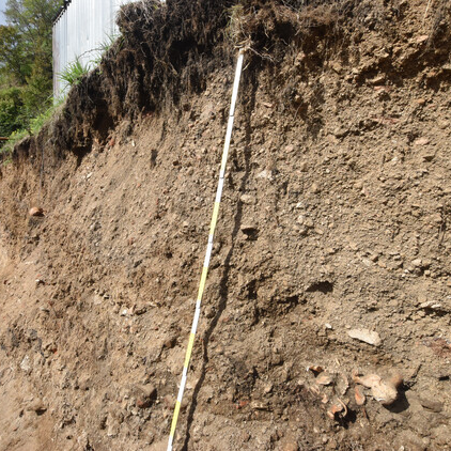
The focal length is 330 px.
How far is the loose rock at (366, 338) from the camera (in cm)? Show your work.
Edge pixels: (347, 331), (381, 340)
Real size ≈ 23.3 cm
Size in pixels = √((381 - 347)² + (340 - 331)²) = 35 px
Distance from the camera = focal length · real size / size in pixels = 330 · 23.3 / 35 = 219.7 cm
